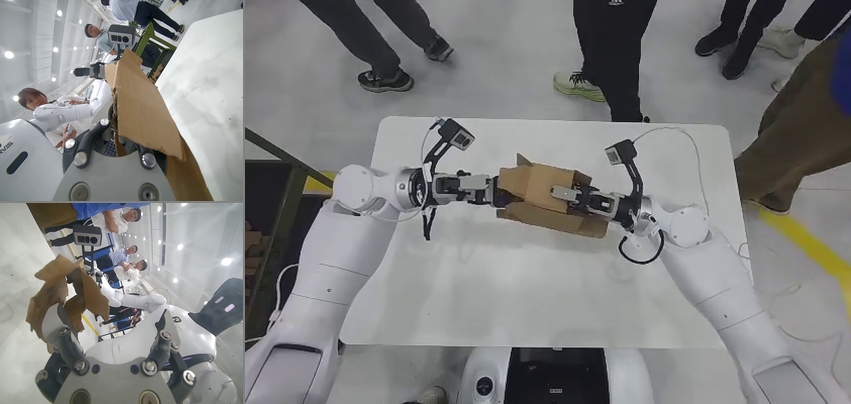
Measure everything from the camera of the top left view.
**The cardboard panel at (140, 108) and pixel (203, 134): which is further from the camera? Reply in plain English.**
From the camera's viewpoint, the farther of the cardboard panel at (140, 108) and pixel (203, 134) is pixel (203, 134).

**Which one is closer to the lens, pixel (60, 162) or pixel (37, 117), in this image? Reply in plain English.**
Comparing pixel (60, 162) and pixel (37, 117), the smaller distance from the camera belongs to pixel (60, 162).

**Estimate the distance between the camera and pixel (42, 159). Reply in plain English.**
The camera is separated from pixel (42, 159) by 28.8 cm.

**From the camera, how far is pixel (43, 152)? Reply in plain English.**
The camera sees pixel (43, 152) at a depth of 30.2 cm.

**pixel (196, 57) or pixel (90, 55) nearer to camera
Reply in plain English.**
Of pixel (90, 55) and pixel (196, 57), the one nearer the lens is pixel (196, 57).

**Could you tell me how far apart the cardboard panel at (140, 108) and pixel (37, 117) really are? Reply in plain English.**
From the cardboard panel at (140, 108) to pixel (37, 117) it is 53.2 cm.

